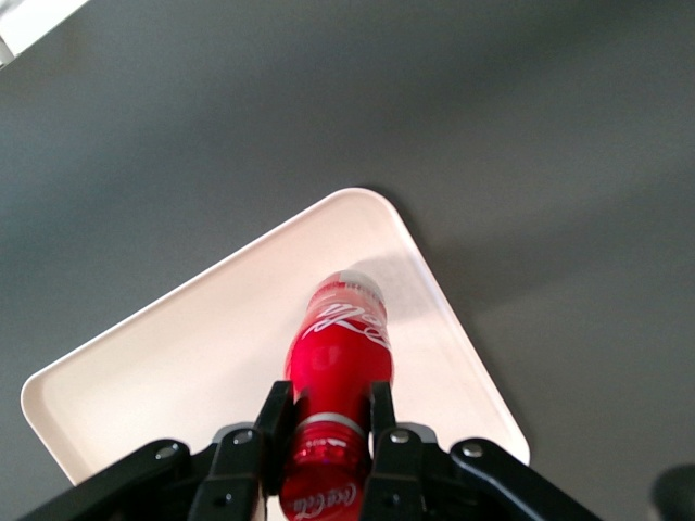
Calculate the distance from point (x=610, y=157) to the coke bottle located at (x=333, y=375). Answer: About 24.5 centimetres.
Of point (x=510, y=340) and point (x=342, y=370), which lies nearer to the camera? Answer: Point (x=342, y=370), I think.
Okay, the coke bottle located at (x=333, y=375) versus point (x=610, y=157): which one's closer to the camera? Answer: That would be the coke bottle located at (x=333, y=375).
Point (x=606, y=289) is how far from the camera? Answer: 29.4 centimetres.
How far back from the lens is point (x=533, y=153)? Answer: About 28.2 centimetres from the camera.
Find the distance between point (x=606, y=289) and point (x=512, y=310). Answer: It's about 6.7 centimetres.
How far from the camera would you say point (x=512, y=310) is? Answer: Its depth is about 30.3 centimetres.
